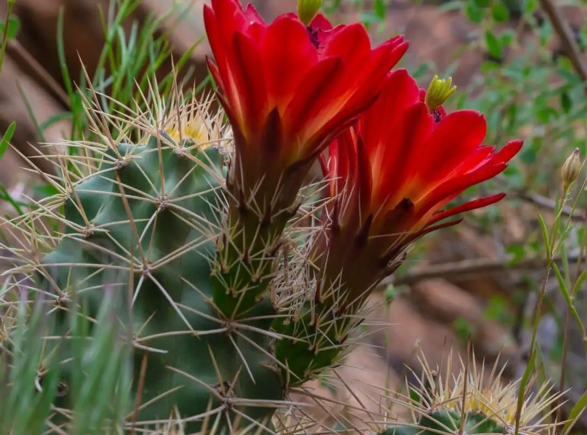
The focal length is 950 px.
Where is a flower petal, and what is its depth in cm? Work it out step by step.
Location: (286, 59)
Edge pixels: (280, 112), (291, 18)
Size in the image = √((291 - 280)² + (112 - 18)²) = 95 px
Actual size ≈ 1.9 cm
Depth = focal length · actual size / size in the image = 950 · 1.9 / 95 = 19.0 cm
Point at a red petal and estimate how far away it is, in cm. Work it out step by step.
Location: (358, 89)
Edge pixels: (314, 139), (402, 45)
Size in the image = √((402 - 314)² + (139 - 45)²) = 129 px
Actual size ≈ 2.6 cm
Depth = focal length · actual size / size in the image = 950 · 2.6 / 129 = 19.1 cm
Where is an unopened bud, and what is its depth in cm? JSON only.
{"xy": [570, 169], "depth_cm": 21.8}
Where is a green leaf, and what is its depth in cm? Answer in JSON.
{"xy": [544, 232], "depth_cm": 21.0}
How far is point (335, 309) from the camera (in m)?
0.226
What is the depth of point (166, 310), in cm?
21.8
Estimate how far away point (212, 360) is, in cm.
21.1
